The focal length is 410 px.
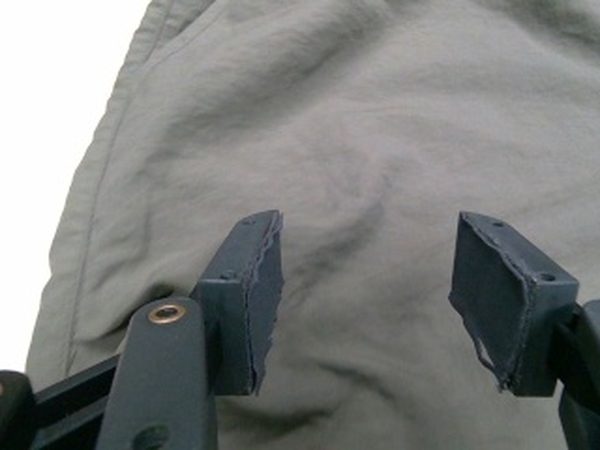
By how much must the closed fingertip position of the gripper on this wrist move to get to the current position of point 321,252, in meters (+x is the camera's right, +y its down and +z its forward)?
(-0.013, 0.001, 0.019)

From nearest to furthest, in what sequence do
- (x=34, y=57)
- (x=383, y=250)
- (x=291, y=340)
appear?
(x=291, y=340) < (x=383, y=250) < (x=34, y=57)

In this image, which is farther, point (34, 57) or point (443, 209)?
point (34, 57)

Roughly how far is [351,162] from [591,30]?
144 millimetres

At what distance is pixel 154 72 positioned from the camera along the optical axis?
170 millimetres

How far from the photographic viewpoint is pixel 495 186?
153mm

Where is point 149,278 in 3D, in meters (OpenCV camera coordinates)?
(-0.041, 0.015, 0.117)

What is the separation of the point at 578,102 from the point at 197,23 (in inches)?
6.87

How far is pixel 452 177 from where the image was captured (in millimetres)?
154

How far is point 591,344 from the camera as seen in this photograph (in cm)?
5.9

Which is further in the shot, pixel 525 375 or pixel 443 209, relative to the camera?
pixel 443 209

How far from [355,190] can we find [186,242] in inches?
2.37

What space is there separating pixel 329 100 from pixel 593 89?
12.3 centimetres

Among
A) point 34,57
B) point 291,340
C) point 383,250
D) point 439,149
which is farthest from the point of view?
point 34,57

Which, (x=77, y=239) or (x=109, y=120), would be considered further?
(x=109, y=120)

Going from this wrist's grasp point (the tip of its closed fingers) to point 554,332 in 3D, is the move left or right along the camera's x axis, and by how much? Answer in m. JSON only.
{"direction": "right", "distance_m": 0.025}

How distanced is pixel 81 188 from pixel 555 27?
0.715 feet

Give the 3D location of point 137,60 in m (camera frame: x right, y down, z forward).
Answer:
(-0.068, -0.069, 0.177)

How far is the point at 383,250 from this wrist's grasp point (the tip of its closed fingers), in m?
0.026

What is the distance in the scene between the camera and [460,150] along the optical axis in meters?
0.159

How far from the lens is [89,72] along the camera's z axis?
0.584ft

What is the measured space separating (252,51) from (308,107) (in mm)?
32

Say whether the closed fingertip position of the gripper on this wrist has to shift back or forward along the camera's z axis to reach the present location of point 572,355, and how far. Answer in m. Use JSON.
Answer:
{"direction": "back", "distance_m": 0.049}

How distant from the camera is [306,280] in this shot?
4.99 inches

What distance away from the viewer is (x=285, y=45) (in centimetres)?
16.8

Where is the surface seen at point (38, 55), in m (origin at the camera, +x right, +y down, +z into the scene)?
(-0.110, -0.072, 0.182)

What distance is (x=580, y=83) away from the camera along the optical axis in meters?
0.175
